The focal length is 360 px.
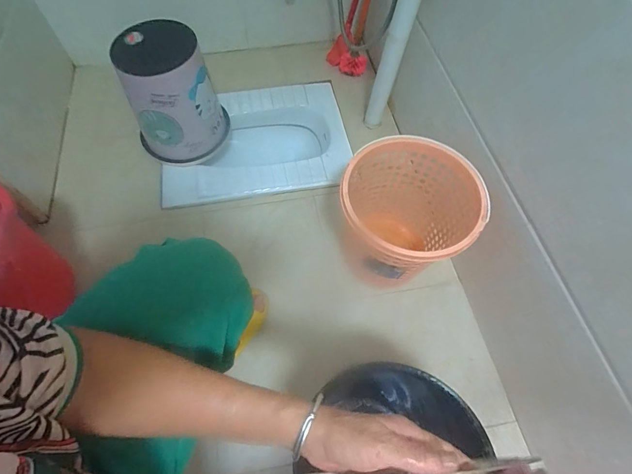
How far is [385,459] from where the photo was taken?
0.27m

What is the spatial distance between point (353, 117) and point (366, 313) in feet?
2.15

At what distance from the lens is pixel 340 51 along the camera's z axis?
1.21 metres

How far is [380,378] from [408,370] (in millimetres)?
41

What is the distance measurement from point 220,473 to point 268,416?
489mm

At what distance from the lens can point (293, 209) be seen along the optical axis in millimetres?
987

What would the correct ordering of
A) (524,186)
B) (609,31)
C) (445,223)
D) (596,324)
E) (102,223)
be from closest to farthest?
(609,31) → (596,324) → (524,186) → (445,223) → (102,223)

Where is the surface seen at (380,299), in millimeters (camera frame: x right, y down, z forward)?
(151, 148, 863)

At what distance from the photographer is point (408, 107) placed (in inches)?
42.01

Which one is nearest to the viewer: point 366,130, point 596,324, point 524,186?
point 596,324

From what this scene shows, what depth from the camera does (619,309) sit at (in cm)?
51.7

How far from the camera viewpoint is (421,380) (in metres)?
0.52

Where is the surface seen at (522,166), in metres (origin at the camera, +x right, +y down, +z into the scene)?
(0.361, -0.125, 0.659)

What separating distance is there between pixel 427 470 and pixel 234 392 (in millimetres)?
161

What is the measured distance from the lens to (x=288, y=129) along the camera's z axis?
3.971ft

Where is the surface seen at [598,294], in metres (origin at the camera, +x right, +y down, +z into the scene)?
(0.405, 0.083, 0.547)

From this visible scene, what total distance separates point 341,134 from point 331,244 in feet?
1.22

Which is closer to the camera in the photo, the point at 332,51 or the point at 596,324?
the point at 596,324

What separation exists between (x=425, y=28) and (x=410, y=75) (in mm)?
138

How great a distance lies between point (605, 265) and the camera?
0.53 m

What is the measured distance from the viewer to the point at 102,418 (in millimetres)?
278

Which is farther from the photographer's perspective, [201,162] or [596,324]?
[201,162]

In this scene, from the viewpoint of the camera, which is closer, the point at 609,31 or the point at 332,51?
the point at 609,31
